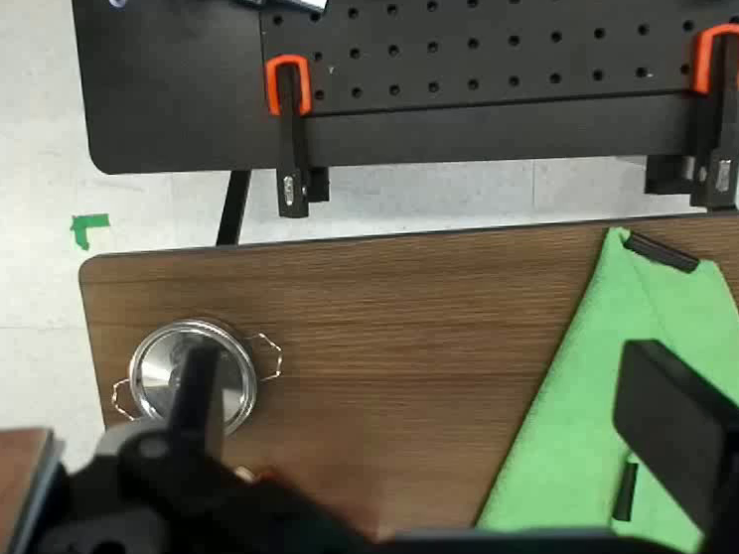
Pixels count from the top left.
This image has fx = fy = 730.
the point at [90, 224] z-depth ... 1.35m
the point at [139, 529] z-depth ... 0.10m
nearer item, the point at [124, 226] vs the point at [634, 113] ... The point at [634, 113]
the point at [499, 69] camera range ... 0.50m
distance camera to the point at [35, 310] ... 1.41m
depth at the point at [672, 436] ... 0.14m
